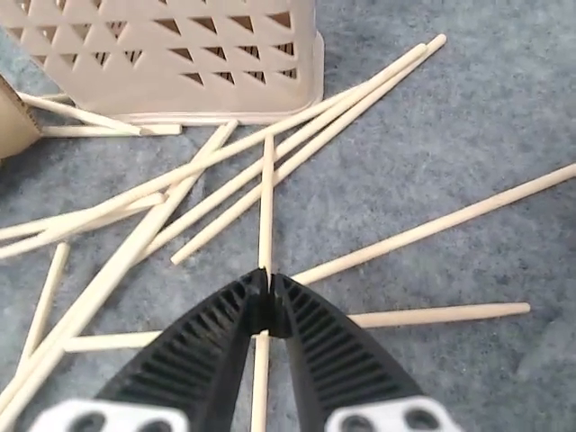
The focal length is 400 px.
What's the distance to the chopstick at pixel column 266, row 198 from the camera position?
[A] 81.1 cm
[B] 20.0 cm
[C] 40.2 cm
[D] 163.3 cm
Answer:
[B] 20.0 cm
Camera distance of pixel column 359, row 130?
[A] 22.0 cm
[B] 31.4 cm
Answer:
[A] 22.0 cm
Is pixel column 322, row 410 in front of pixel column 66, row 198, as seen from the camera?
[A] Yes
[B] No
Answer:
[A] Yes
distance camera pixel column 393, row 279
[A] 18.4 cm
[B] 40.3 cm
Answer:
[A] 18.4 cm
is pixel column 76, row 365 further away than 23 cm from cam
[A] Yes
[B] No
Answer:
[B] No
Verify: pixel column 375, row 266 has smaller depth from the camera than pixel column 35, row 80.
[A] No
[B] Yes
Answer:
[B] Yes
